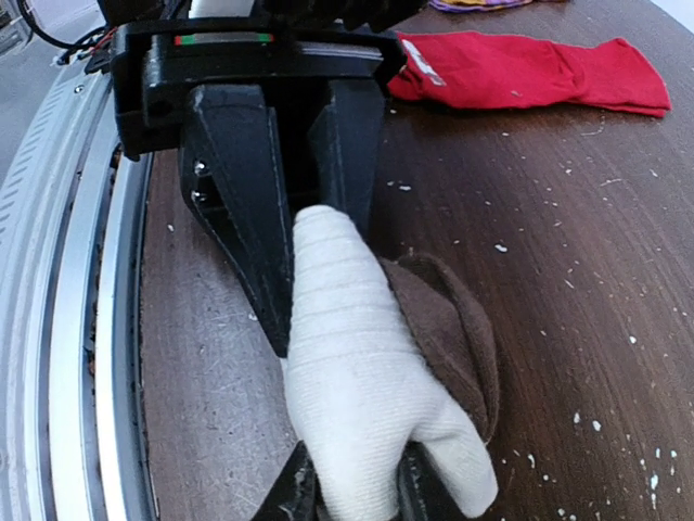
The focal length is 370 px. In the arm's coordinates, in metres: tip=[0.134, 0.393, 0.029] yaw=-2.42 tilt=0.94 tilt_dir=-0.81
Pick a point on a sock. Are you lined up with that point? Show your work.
Sock: pixel (347, 380)
Spot straight below the gripper: (358, 455)
Offset right in the image ≈ 0.000 m
Offset up in the image ≈ 0.016 m
Image right, in the arm's axes = (cos(yaw), sin(yaw)) = (cos(-2.42), sin(-2.42)) = (-0.751, -0.661)
Image up, in the arm's axes = (-sin(yaw), cos(yaw)) = (0.661, -0.751)
Move = offset right × image right + offset up × image up = 0.000 × (-0.751, -0.661) + 0.016 × (0.661, -0.751) = (0.011, -0.012) m
Target = tip + move = (0.134, 0.393) + (0.011, -0.012) = (0.145, 0.381) m
Length of the move = √(0.011² + (-0.012)²) = 0.016 m
Lined up (within 0.02 m)? 0.016 < 0.02, so yes
